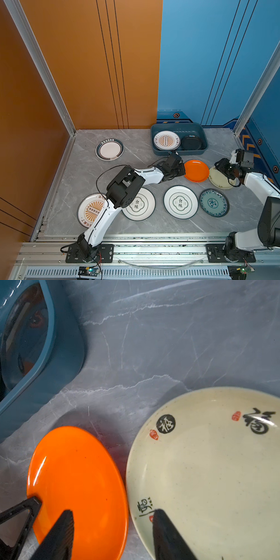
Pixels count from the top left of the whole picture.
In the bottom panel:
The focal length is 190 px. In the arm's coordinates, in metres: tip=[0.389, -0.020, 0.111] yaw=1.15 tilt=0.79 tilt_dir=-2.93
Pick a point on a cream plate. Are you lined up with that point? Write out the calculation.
Cream plate: pixel (251, 481)
Going straight down, the gripper lands at: (162, 484)
Gap right in the image ≈ 0.068 m
Gap up in the image ≈ 0.007 m
Image right, in the arm's axes = (cos(yaw), sin(yaw)) = (cos(1.15), sin(1.15)) = (0.408, 0.913)
Image up, in the arm's axes = (-sin(yaw), cos(yaw)) = (-0.913, 0.408)
Move = gap right × image right + gap up × image up = 0.068 × (0.408, 0.913) + 0.007 × (-0.913, 0.408) = (0.021, 0.065) m
Goal = tip + move = (0.389, -0.020) + (0.021, 0.065) = (0.410, 0.045) m
Length of the move = √(0.021² + 0.065²) = 0.068 m
Lined up (within 0.02 m)? 0.068 ≥ 0.02, so no
